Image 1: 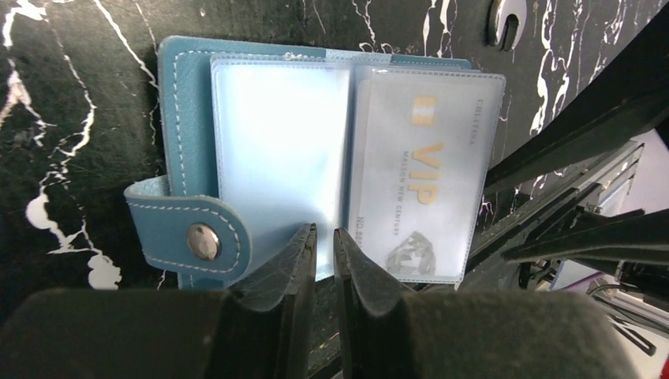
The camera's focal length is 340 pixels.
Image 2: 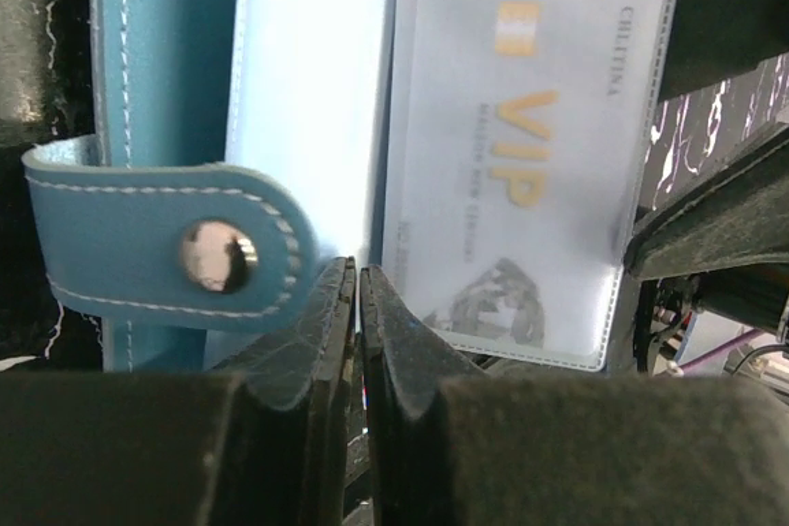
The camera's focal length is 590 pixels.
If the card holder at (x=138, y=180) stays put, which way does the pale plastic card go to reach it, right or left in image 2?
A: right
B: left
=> B
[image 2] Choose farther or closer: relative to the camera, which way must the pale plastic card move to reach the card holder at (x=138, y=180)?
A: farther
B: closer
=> B
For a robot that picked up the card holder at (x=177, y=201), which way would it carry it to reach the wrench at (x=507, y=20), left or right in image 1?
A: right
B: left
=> A
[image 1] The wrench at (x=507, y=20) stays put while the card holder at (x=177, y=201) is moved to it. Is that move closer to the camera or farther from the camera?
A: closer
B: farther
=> B
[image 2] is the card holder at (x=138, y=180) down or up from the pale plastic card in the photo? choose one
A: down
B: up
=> A
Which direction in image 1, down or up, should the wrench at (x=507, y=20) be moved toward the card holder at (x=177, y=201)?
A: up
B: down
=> B
